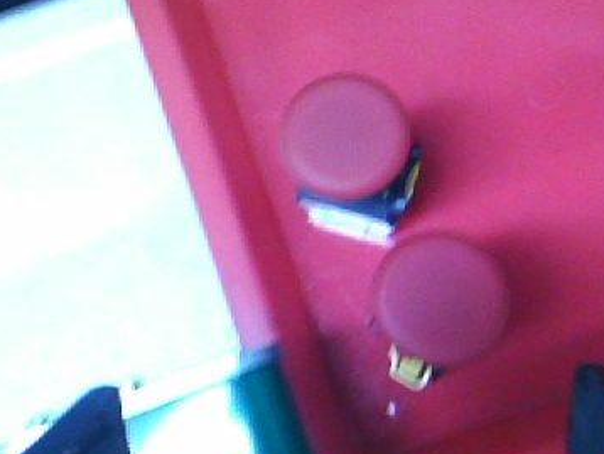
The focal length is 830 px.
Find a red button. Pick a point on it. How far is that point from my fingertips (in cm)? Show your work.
Where the fingertips would meet: pixel (362, 442), depth ≈ 11.7 cm
Red button: pixel (348, 142), depth ≈ 23.6 cm
Ahead = object depth − fingertip depth = 23.6 − 11.7 = 11.9 cm
Right of the fingertips ≈ -0.1 cm
Down from the fingertips ≈ -5.3 cm
Distance = √(ahead² + right² + down²) = √(11.9² + (-0.1)² + (-5.3)²) = 13.0 cm
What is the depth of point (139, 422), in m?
0.232
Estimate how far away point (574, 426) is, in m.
0.112
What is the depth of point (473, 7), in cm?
32.1
